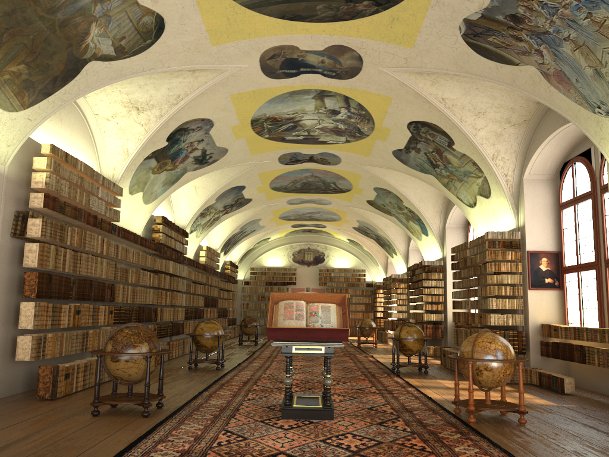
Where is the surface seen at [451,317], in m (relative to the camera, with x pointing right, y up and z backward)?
(5.89, -3.15, -21.19)

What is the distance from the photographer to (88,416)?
8.16m

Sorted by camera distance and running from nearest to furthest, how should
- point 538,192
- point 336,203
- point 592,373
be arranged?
point 592,373
point 538,192
point 336,203

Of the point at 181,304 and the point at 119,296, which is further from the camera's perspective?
the point at 181,304

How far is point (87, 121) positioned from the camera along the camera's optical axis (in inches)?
520

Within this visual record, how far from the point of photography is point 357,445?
656cm

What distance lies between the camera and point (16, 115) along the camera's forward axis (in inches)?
365

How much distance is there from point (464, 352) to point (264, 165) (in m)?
13.5

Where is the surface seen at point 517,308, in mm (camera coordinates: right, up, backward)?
(5417, -1769, -13435)

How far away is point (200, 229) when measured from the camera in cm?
2417

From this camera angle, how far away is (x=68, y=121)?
12.2 m

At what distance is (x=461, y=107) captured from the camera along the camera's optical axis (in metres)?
13.0

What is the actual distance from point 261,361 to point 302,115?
26.3ft

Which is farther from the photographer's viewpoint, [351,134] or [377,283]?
[377,283]

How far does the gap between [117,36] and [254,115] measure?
241 inches

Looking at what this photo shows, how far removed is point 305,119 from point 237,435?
36.6 feet

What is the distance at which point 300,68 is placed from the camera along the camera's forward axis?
12.8 m

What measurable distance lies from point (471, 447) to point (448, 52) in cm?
771

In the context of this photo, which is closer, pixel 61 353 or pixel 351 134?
pixel 61 353

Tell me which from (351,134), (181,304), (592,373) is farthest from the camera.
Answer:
(181,304)

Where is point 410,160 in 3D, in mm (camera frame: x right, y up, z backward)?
(3502, 2609, -17494)

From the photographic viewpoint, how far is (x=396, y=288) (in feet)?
105

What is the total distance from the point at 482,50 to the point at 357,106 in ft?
16.4
